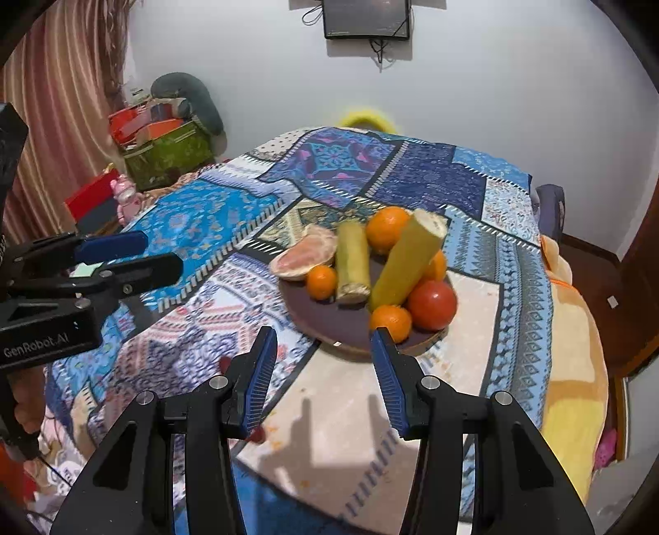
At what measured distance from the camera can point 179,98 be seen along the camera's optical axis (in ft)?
3.52

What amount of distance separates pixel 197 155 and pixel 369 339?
158.3 cm

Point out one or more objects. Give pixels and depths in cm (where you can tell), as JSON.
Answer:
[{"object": "orange blanket", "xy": [576, 370]}, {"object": "pomelo wedge", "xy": [305, 255], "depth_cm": 27.4}, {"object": "red tomato", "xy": [432, 305], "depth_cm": 20.7}, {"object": "brown wooden plate", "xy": [329, 319], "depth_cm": 24.4}, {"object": "pink toy", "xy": [126, 193], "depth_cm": 69.9}]

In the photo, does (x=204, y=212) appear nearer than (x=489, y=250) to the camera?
No

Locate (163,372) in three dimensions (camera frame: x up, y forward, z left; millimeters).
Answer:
(-103, 211, 162)

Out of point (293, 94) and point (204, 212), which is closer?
point (204, 212)

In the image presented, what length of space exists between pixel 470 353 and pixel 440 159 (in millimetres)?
429

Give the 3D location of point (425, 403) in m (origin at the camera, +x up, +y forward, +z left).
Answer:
(-0.042, 0.069, -0.033)

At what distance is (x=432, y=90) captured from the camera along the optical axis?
902mm

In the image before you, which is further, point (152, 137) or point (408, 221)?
point (152, 137)

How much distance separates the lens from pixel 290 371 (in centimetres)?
21.7

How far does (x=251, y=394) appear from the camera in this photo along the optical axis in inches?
2.94

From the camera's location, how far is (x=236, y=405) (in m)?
0.07

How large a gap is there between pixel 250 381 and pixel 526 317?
1.002ft

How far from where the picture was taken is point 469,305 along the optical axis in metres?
0.25

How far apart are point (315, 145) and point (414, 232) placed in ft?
1.28

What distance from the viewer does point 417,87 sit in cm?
91.7

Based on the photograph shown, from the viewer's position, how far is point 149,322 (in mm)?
239
